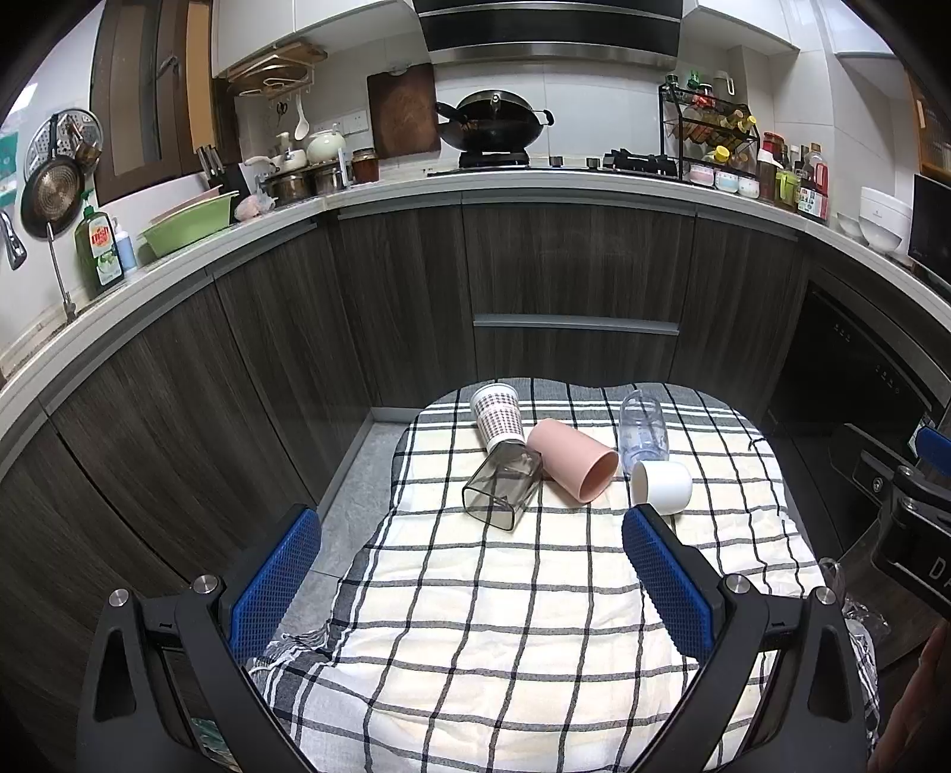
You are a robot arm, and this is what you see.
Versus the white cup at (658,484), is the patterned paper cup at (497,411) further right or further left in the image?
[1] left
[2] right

1

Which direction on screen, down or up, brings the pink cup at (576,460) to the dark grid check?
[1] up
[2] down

2

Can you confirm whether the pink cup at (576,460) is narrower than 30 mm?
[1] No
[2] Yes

1

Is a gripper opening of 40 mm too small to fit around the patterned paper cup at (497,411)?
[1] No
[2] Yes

2

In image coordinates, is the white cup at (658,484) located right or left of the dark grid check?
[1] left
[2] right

2

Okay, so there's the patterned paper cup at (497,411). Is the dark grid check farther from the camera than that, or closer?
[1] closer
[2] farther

1

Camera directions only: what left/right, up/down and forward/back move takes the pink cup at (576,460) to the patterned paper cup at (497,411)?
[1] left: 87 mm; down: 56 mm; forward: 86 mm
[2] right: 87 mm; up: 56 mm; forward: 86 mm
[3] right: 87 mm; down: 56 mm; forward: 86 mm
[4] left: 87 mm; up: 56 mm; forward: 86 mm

4

